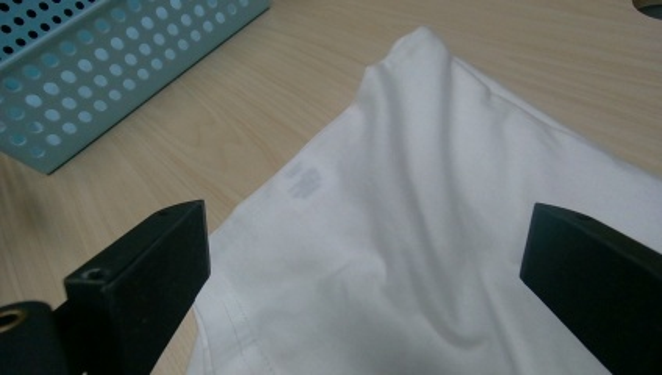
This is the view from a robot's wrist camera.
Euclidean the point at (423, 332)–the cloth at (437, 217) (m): 0.050
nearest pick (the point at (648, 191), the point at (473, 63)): point at (648, 191)
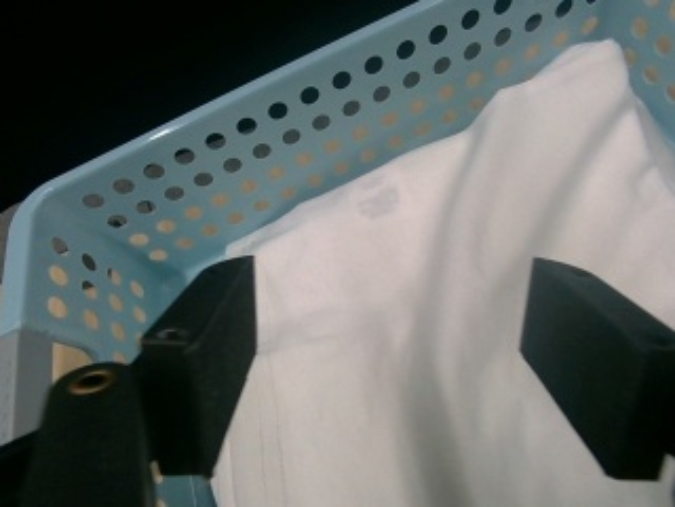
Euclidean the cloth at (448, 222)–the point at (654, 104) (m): 0.121
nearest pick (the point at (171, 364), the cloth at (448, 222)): point at (171, 364)
